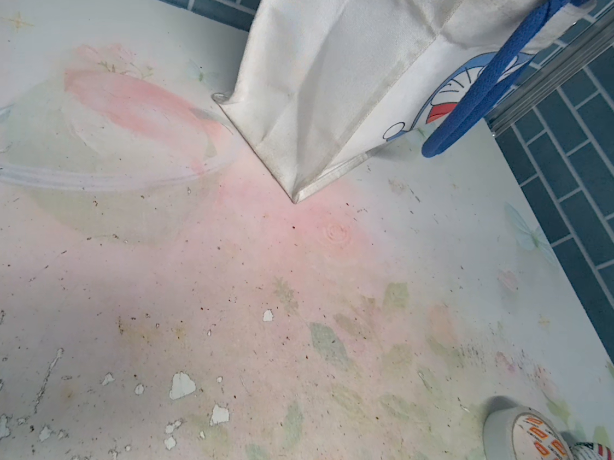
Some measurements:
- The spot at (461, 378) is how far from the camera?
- 0.430 m.
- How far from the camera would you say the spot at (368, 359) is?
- 0.369 m.
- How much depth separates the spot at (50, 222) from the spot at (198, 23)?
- 0.237 m.
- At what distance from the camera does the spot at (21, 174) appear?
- 0.260 m.
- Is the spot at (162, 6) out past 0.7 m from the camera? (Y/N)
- N.
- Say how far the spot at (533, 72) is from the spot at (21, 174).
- 0.863 m.
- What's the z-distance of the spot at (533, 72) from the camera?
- 0.812 m.
